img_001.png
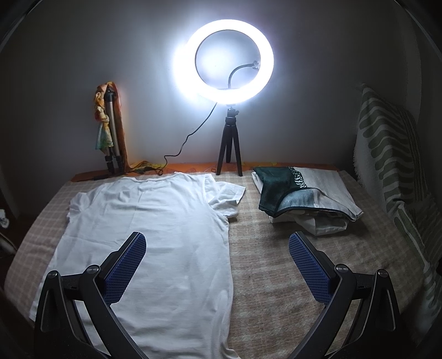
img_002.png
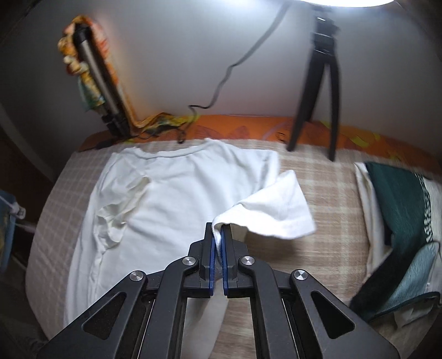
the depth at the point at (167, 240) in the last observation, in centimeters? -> 19.3
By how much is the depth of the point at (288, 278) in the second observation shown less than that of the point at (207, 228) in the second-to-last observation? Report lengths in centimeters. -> 28.4
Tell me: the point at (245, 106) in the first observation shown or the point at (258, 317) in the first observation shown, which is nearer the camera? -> point at (258, 317) in the first observation shown
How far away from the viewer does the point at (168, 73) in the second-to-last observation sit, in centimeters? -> 42.9
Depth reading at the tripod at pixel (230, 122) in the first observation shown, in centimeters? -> 47.5
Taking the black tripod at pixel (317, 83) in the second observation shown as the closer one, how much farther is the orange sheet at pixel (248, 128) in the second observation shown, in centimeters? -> 11.6
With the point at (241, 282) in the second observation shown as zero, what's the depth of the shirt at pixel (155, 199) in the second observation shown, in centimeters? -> 16.7
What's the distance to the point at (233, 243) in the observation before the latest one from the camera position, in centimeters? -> 31.5
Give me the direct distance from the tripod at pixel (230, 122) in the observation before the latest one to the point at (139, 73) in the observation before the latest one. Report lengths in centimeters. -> 34.2
